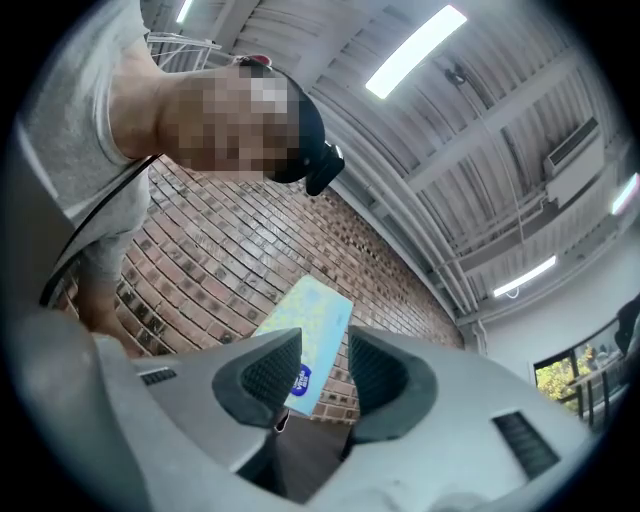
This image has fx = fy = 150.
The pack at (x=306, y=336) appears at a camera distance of 5.2in.
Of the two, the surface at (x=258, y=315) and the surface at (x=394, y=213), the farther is the surface at (x=394, y=213).
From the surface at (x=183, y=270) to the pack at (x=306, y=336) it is 23.1in.
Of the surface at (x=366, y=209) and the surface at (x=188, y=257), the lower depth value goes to the surface at (x=188, y=257).
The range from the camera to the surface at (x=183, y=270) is 17.5in.
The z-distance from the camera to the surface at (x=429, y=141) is 47.5in.
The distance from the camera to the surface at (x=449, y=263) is 65.3in.
